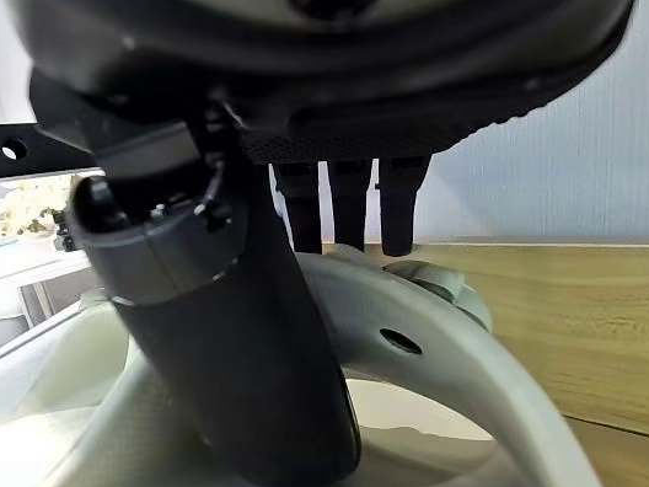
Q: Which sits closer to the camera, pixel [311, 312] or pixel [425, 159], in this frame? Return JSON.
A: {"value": "pixel [311, 312]"}
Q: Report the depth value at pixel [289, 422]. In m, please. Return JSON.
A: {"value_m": 0.076}
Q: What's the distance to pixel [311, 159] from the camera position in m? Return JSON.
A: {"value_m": 0.074}
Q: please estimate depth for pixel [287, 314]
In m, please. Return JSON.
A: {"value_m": 0.066}
